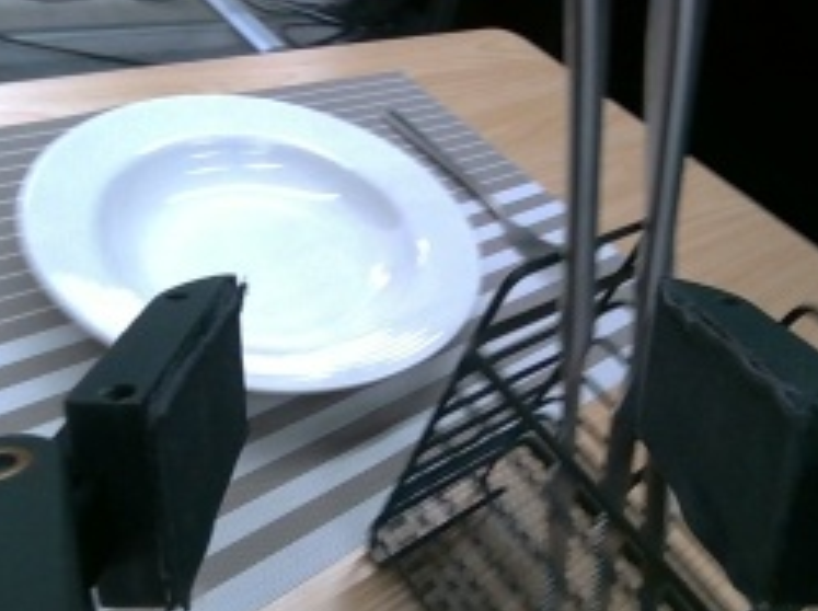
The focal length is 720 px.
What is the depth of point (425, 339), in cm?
31.0
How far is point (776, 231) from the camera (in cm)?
53.6
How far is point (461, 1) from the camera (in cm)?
158.3
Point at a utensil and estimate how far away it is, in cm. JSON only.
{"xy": [533, 241], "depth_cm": 44.0}
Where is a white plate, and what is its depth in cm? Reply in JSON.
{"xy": [188, 188], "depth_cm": 37.2}
